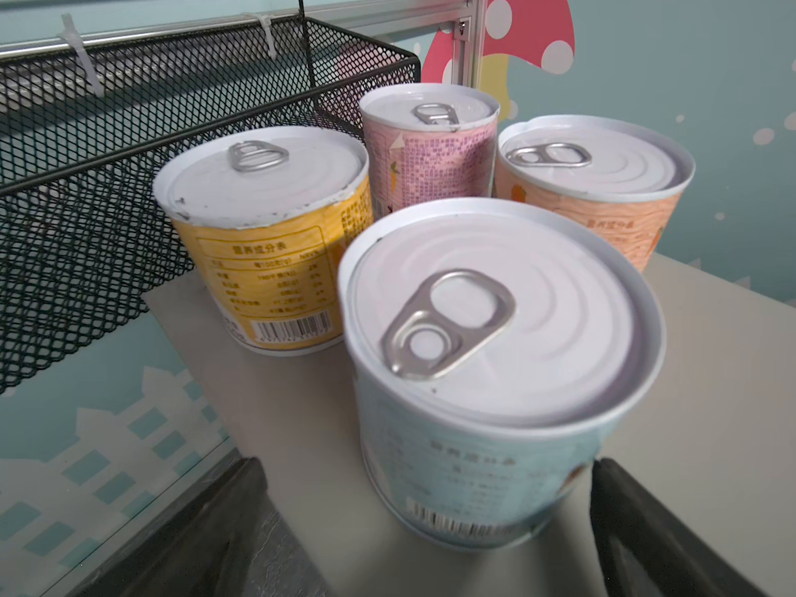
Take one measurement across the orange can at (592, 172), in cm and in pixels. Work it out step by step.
Real size ~ 7.4 cm
Edge pixels: (506, 128), (671, 213)
Size in the image = sqrt((671 - 506)**2 + (213 - 128)**2) = 186 px
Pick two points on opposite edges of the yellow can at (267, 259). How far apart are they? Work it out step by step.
Real size ~ 9.2 cm
Edge pixels: (257, 129), (275, 354)
Size in the image = sqrt((275 - 257)**2 + (354 - 129)**2) = 226 px
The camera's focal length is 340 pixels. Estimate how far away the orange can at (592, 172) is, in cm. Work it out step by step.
Depth = focal length * real size / size in the image = 340 * 7.4 / 186 = 13.5 cm
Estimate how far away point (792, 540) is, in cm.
9.8
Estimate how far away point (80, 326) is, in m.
0.17
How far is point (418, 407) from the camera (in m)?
0.06
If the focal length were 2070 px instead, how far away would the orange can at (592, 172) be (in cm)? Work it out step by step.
Depth = focal length * real size / size in the image = 2070 * 7.4 / 186 = 82.4 cm
